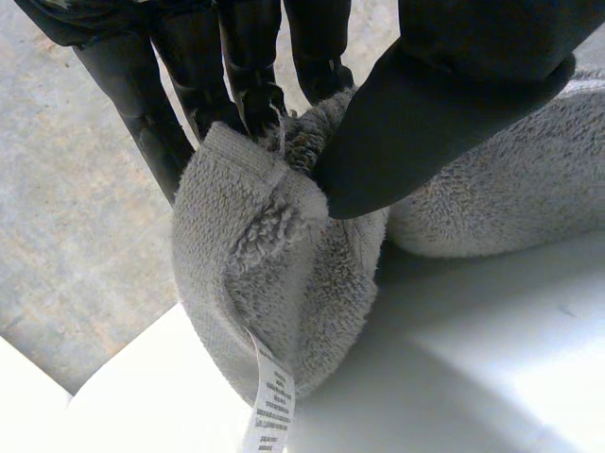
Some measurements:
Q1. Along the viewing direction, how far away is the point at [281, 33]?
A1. 0.624 meters.

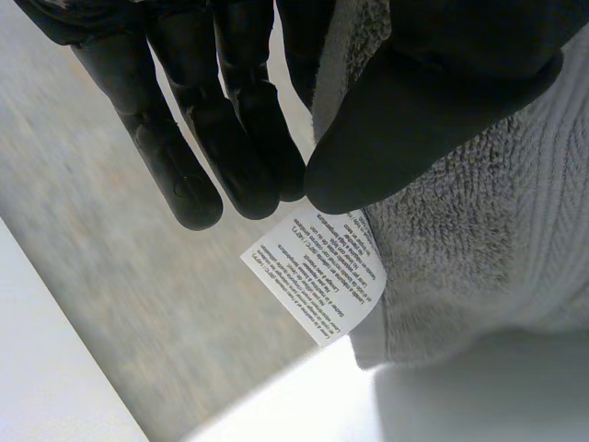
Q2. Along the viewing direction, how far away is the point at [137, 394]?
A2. 0.572 meters.

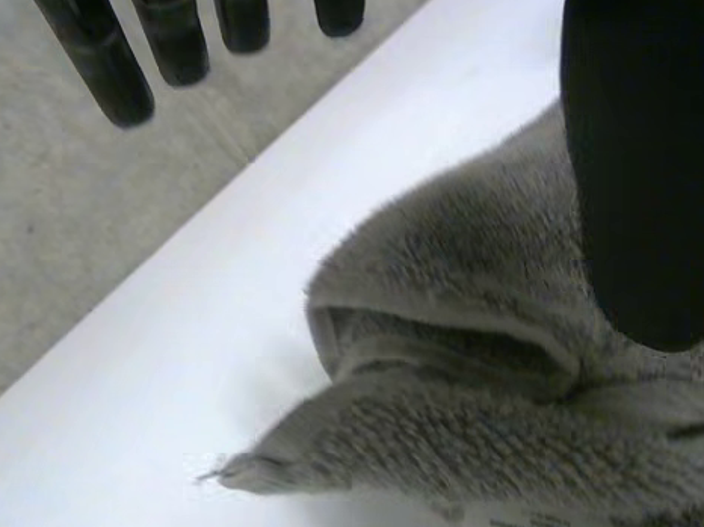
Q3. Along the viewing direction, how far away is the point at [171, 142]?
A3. 0.621 meters.

